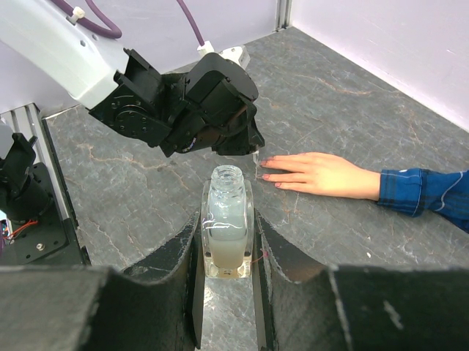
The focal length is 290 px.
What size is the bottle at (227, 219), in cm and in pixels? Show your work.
Actual span ≈ 4.8 cm
Endpoints: (227, 165), (227, 278)
Span in the image = 278 - 165 = 113 px
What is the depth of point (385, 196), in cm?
42.2
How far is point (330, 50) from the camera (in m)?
0.743
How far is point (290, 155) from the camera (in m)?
0.503
